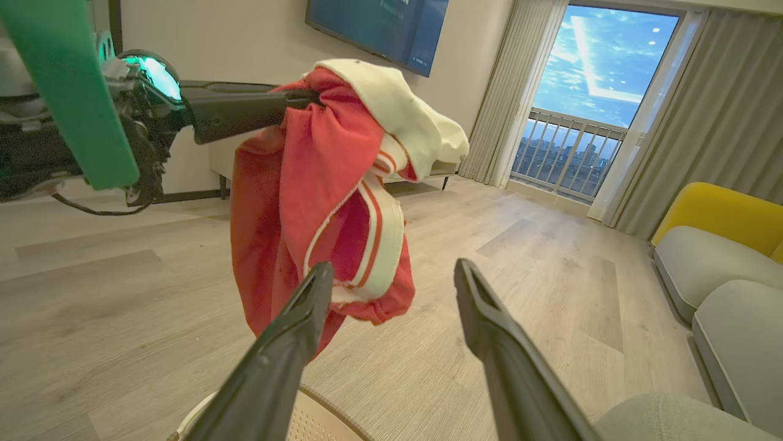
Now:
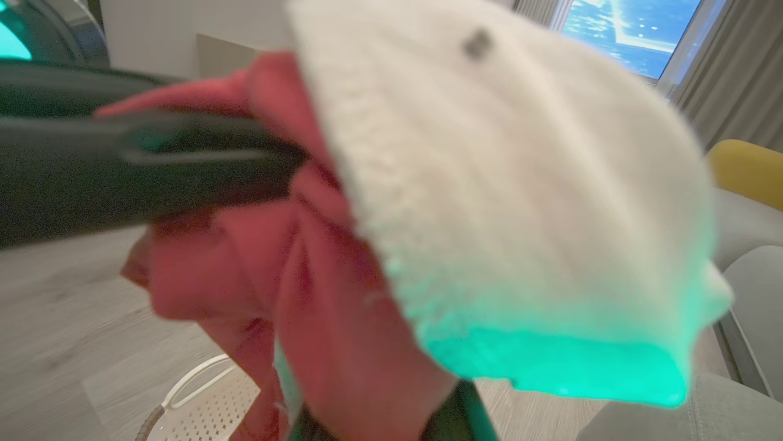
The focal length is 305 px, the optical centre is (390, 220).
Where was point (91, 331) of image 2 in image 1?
[98, 364]
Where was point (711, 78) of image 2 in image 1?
[677, 125]
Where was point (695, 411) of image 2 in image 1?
[660, 424]
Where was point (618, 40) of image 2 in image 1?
[591, 92]
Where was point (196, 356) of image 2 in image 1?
[199, 389]
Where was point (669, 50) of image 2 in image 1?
[637, 101]
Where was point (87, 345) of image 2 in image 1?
[94, 378]
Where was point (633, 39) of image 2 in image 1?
[605, 91]
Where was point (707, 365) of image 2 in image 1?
[690, 397]
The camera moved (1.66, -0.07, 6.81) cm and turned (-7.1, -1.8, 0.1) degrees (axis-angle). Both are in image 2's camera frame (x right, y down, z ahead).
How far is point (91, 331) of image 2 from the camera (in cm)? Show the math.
Match in image 1: (98, 364)
Lens distortion: too large to triangulate
Depth ≈ 60.3 cm
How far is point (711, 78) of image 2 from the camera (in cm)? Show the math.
Match in image 1: (677, 125)
Lens distortion: too large to triangulate
Depth ≈ 247.5 cm
